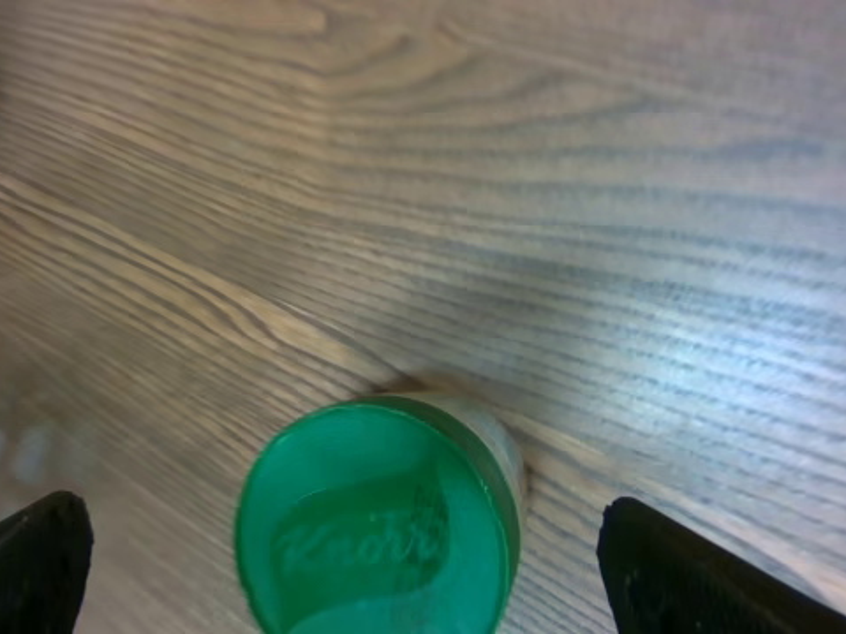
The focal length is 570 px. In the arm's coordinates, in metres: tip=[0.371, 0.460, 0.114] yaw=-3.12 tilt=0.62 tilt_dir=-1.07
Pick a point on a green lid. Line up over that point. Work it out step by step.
Green lid: pixel (379, 520)
Spot straight below the gripper: (393, 490)
Offset right in the picture ≈ -0.003 m
Offset up in the picture ≈ -0.007 m
Picture right, in the arm's axes = (cos(yaw), sin(yaw)) = (cos(-3.12), sin(-3.12)) = (-1.000, -0.022)
Picture up, in the arm's axes = (-sin(yaw), cos(yaw)) = (0.022, -1.000)
Move = offset right × picture right + offset up × picture up = -0.003 × (-1.000, -0.022) + (-0.007) × (0.022, -1.000) = (0.003, 0.007) m
Goal = tip + move = (0.371, 0.460) + (0.003, 0.007) = (0.374, 0.467) m
Length of the move = √(0.003² + 0.007²) = 0.008 m
Lined up before moving (within 0.02 m)? 0.008 < 0.02, so yes
